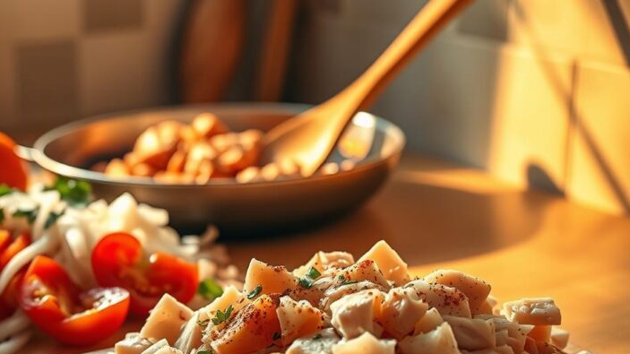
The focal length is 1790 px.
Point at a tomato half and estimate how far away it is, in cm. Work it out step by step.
Pixel: (142, 271)
Edges: (91, 253), (196, 292)
Span in pixels = √((196 - 91)² + (292 - 253)²) = 112 px
True span ≈ 6.1 cm
Distance = focal length · true span / span in pixels = 1790 · 6.1 / 112 = 97.5 cm
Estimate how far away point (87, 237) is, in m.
0.993
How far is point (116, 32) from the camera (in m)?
1.450
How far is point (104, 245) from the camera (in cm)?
97.6
